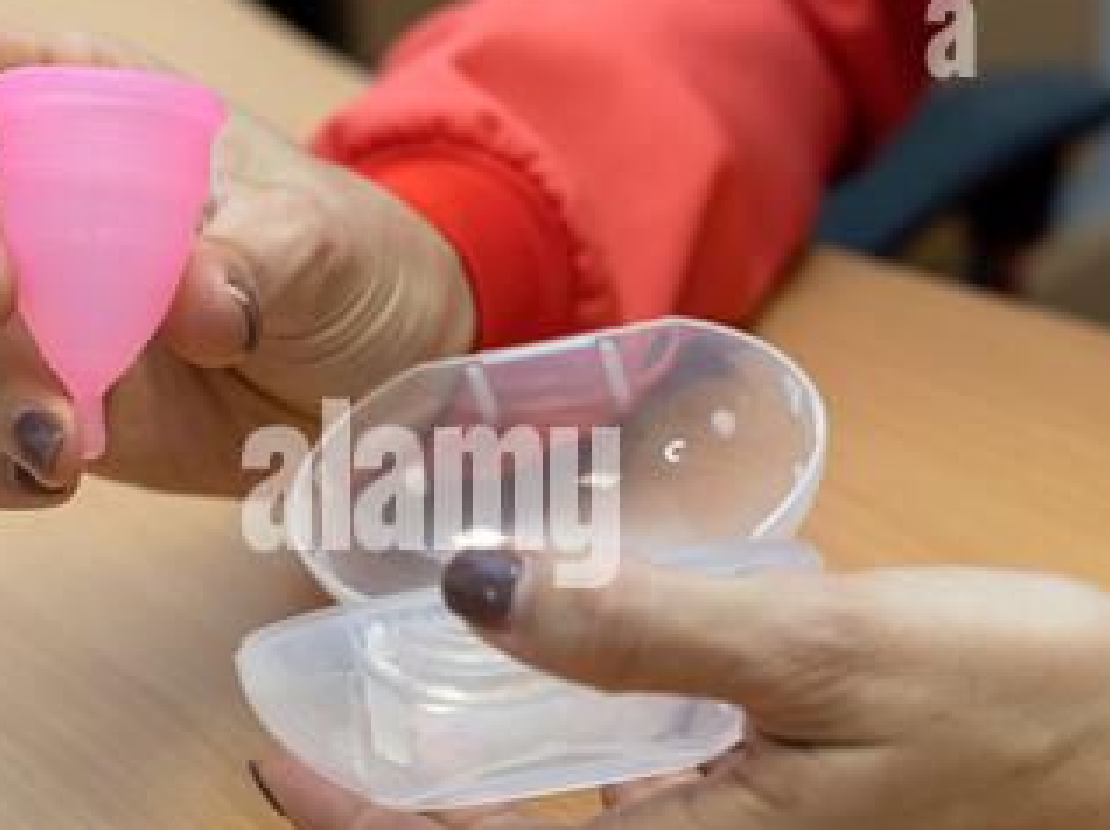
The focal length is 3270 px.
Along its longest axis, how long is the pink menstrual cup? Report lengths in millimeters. 71 mm.
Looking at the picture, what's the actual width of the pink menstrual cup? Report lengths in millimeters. 36 mm.
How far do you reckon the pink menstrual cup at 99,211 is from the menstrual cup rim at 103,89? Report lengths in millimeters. 22 mm.
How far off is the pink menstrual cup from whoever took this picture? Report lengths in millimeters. 590 mm.
